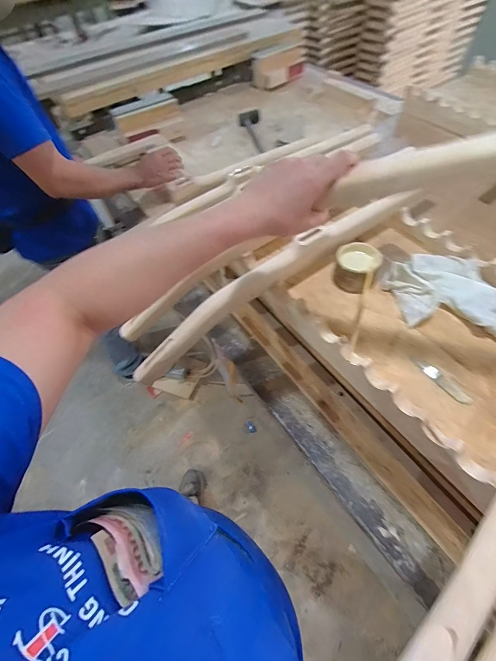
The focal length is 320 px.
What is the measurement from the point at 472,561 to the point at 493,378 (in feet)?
0.939

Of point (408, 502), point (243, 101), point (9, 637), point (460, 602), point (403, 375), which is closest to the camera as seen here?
point (9, 637)

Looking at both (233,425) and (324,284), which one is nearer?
(324,284)

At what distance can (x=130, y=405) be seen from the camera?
145.6cm

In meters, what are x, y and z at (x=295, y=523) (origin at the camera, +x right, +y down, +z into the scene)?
(0.179, 0.725, 1.201)

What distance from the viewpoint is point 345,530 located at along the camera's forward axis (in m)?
1.170

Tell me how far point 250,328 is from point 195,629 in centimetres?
61.6

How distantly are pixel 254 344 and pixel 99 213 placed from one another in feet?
2.169

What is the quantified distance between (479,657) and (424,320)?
412 millimetres

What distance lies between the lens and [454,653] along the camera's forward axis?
26.3 cm

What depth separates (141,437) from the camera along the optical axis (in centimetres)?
139.3

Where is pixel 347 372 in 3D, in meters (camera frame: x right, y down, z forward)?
(0.160, 0.067, 0.515)

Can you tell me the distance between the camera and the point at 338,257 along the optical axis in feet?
1.950

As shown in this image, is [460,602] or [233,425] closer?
[460,602]

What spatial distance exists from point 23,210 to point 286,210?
2.678ft

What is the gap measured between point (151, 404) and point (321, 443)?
1012mm

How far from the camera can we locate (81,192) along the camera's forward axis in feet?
2.849

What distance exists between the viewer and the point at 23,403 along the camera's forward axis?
203 millimetres

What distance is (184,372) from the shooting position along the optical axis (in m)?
1.496

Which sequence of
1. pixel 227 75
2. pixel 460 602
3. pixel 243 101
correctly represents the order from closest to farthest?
1. pixel 460 602
2. pixel 243 101
3. pixel 227 75

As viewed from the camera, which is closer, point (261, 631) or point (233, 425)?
point (261, 631)

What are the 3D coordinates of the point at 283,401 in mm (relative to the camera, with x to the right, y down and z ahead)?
(77, 156, 702)

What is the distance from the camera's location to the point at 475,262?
58.6 cm
